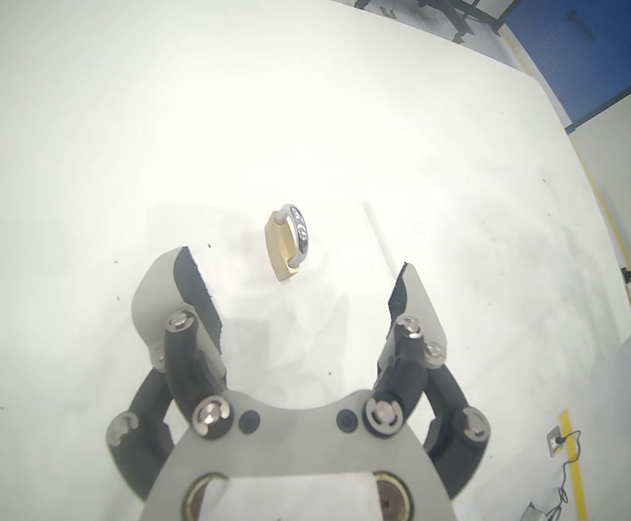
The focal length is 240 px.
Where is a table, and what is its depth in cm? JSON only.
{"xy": [443, 148], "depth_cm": 29.5}
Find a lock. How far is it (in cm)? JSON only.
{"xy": [286, 246], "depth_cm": 16.7}
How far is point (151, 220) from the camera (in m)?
0.167
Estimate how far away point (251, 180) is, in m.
0.199
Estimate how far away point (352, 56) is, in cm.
28.6
